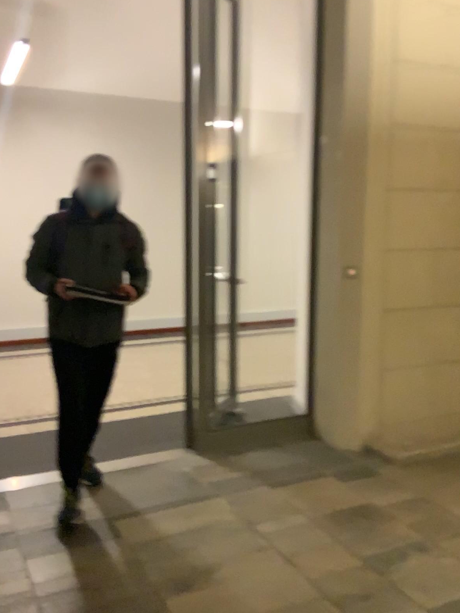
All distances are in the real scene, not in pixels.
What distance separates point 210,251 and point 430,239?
57.0 inches

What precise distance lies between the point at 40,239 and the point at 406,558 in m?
2.35

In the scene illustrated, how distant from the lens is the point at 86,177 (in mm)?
3125

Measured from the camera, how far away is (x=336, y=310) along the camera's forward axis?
4.13 meters

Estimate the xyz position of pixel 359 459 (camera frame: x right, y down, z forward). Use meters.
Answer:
(0.81, 0.95, 3.91)

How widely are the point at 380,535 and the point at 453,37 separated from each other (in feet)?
9.92

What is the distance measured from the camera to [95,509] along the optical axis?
3.20m

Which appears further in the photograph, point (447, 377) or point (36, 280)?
point (447, 377)

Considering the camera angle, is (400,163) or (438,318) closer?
(400,163)

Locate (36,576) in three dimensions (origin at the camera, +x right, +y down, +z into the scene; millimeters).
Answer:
(-805, 1126, 2622)

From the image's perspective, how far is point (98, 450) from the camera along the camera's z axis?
4043 mm

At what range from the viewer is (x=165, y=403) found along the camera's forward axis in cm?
473

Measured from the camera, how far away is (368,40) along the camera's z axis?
12.2 feet

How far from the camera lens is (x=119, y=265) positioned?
10.6 ft

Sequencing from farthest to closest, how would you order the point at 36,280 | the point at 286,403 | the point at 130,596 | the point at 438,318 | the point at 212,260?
the point at 286,403
the point at 438,318
the point at 212,260
the point at 36,280
the point at 130,596

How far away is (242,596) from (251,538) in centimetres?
45

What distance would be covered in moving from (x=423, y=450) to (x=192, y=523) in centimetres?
179

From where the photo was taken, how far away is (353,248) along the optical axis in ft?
13.0

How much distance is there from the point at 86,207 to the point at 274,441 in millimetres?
2000

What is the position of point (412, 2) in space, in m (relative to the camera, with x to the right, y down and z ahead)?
(1.11, -1.85, 3.73)

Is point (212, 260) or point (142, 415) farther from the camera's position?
point (142, 415)

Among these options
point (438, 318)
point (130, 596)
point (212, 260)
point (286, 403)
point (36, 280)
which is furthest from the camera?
point (286, 403)

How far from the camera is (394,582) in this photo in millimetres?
2617
